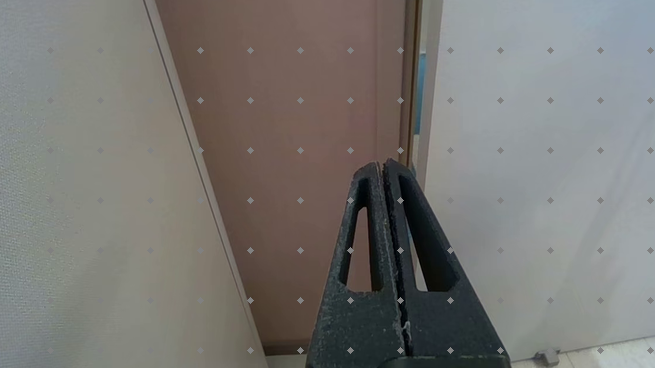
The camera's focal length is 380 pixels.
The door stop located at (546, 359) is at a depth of 79.8 centimetres.
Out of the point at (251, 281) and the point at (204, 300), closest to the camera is the point at (204, 300).
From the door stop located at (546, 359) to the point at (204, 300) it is 73.9 centimetres.
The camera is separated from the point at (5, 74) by 22.8 centimetres.
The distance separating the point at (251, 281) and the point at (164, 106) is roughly 48.2 centimetres.
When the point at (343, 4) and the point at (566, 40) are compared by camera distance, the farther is the point at (343, 4).
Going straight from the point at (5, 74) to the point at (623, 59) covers 58.7 centimetres.
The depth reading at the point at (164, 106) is 43.3 centimetres.
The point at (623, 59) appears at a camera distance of 44.2 centimetres.
